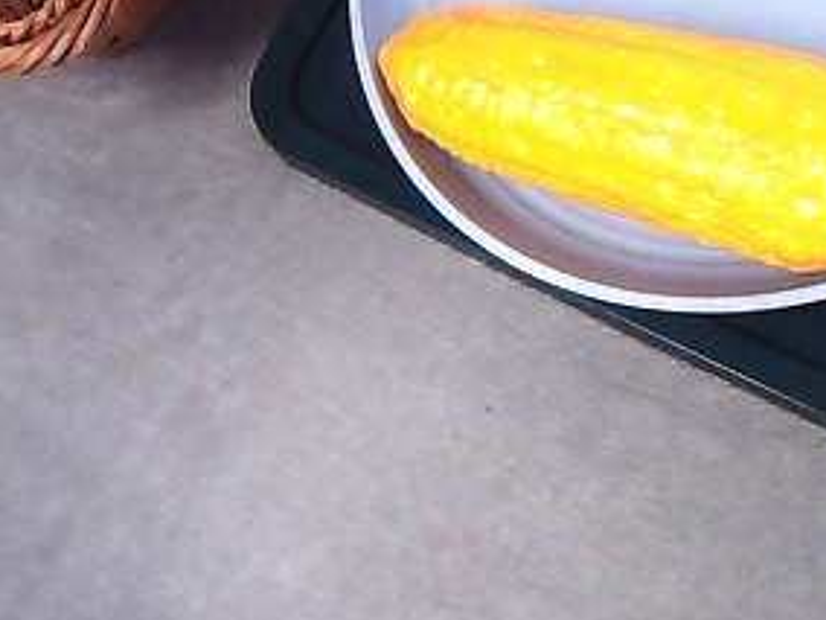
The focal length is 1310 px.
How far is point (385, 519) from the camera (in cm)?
35.0
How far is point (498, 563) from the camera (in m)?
0.337
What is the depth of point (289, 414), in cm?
36.7
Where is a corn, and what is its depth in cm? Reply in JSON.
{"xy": [769, 152], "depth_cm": 28.8}
